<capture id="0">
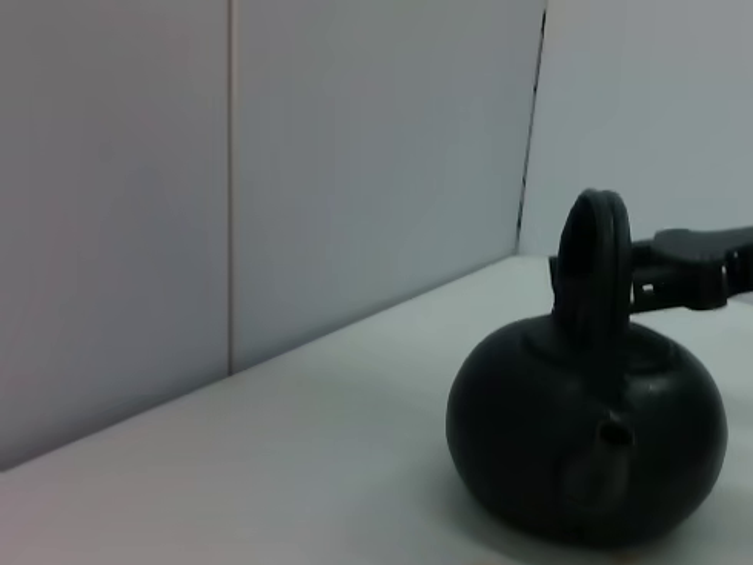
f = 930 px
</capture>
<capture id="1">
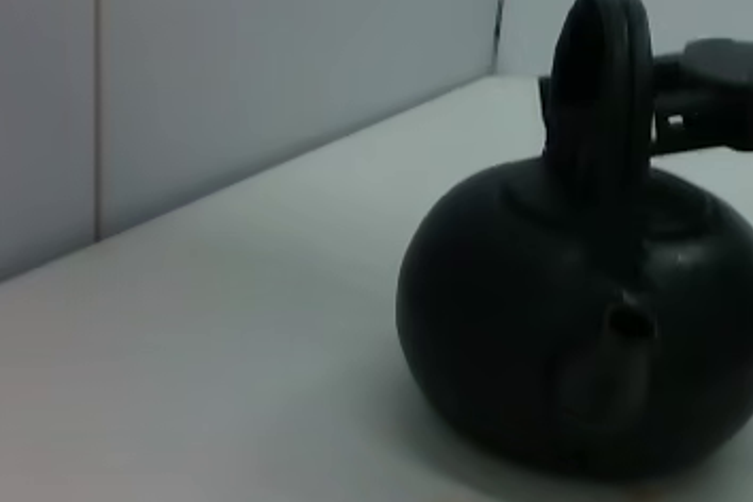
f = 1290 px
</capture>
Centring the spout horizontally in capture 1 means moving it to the left.
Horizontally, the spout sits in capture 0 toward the right.
